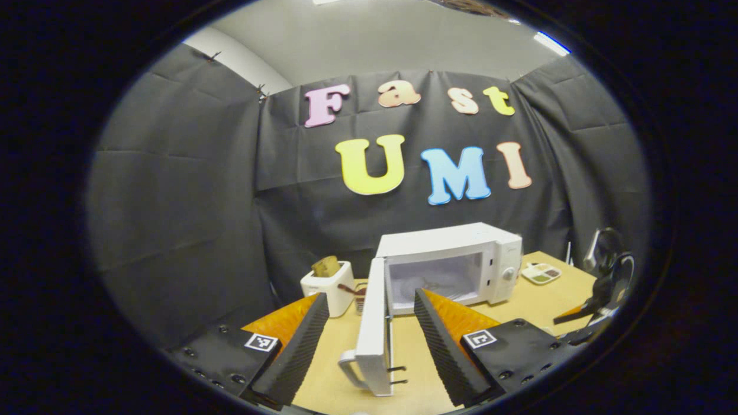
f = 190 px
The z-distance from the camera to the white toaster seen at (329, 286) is 0.54 m.
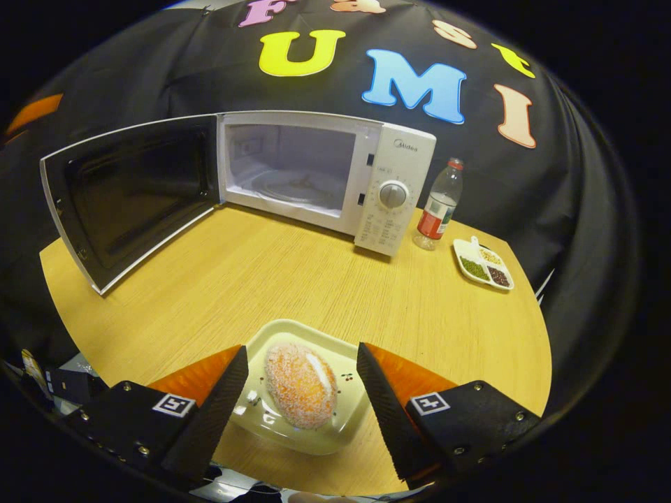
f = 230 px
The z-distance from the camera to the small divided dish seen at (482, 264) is 0.44 m.
